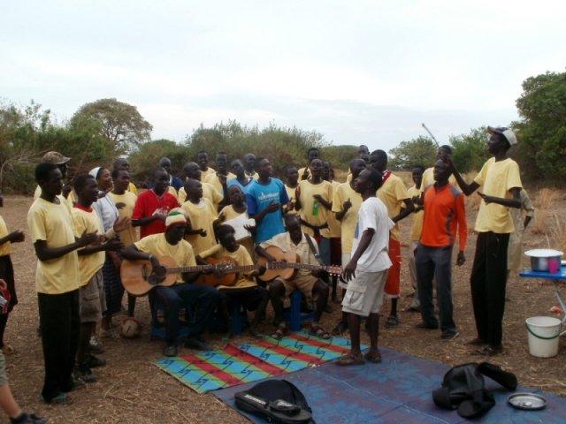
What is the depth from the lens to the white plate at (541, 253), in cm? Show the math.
Opposite edges: (524, 252), (563, 252)
Real size parallel to the image plane ~ 39.3 cm
Size in pixels = 563 - 524 = 39 px
Focal length ~ 550 px
Distance from the camera = focal length * real size / size in pixels = 550 * 39.3 / 39 = 554.2 cm
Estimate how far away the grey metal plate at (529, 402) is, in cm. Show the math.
Opposite edges: (507, 401), (546, 401)
Real size parallel to the image plane ~ 30.1 cm
Size in pixels = 546 - 507 = 39 px
Distance from the camera = focal length * real size / size in pixels = 550 * 30.1 / 39 = 424.5 cm
